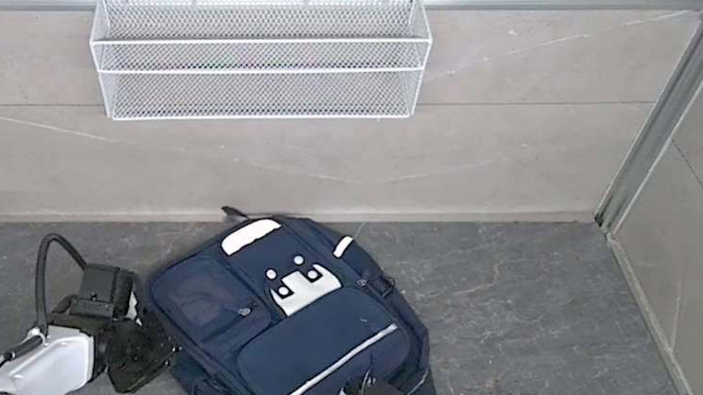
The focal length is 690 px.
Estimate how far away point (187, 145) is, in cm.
115.6
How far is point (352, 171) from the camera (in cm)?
119.3
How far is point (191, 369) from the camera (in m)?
0.96
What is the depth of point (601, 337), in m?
1.08
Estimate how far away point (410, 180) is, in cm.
120.9
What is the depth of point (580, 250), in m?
1.20
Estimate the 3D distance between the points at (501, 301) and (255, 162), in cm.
46.8
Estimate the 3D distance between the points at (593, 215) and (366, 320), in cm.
56.8
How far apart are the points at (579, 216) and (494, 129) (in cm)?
29.0
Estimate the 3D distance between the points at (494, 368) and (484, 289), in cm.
15.2
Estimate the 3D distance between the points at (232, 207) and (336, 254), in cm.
23.2
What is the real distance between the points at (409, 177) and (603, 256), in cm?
36.0
